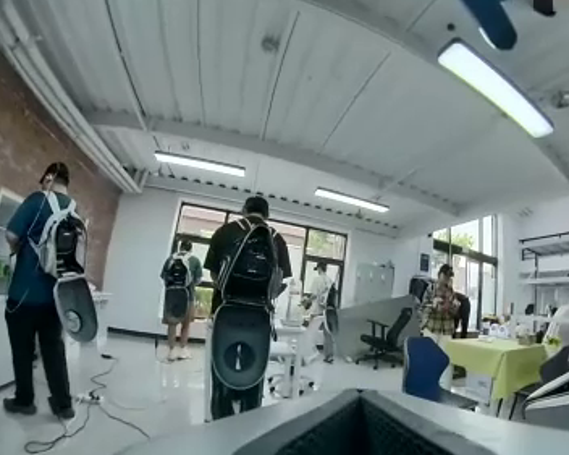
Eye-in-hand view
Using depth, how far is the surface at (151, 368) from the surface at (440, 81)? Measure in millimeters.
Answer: 4071 mm
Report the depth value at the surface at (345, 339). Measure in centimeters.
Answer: 379.0 cm
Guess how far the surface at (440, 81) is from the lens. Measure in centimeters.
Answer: 165.3 cm
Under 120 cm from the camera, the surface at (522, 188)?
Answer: No
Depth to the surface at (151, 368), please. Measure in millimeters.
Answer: 2537 mm
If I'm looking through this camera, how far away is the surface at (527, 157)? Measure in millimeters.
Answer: 1917 mm
